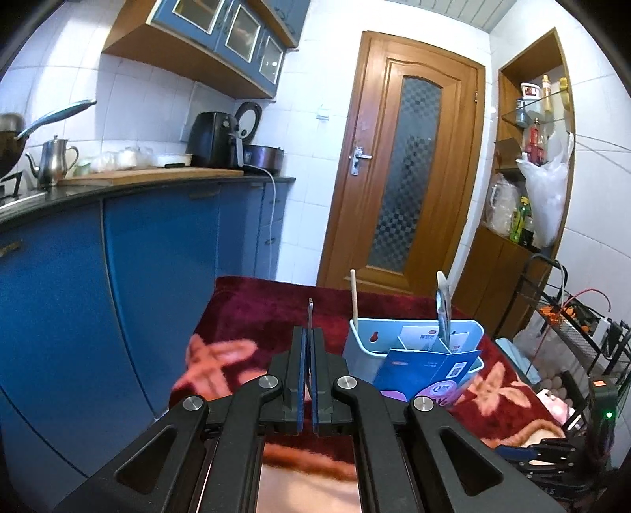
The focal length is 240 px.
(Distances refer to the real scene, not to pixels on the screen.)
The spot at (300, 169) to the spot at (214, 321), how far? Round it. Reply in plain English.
Looks like 131 centimeters.

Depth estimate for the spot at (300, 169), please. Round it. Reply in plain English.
I'd say 145 centimeters.

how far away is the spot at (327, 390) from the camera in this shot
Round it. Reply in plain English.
8 centimeters, roughly.

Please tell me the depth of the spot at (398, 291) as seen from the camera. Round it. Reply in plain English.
156 centimeters from the camera.

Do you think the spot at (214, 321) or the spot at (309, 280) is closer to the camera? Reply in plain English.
the spot at (214, 321)

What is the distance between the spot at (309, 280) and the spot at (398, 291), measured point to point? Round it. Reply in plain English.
Approximately 62 centimeters.

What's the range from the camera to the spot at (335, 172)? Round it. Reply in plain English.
Roughly 141 centimeters from the viewpoint.

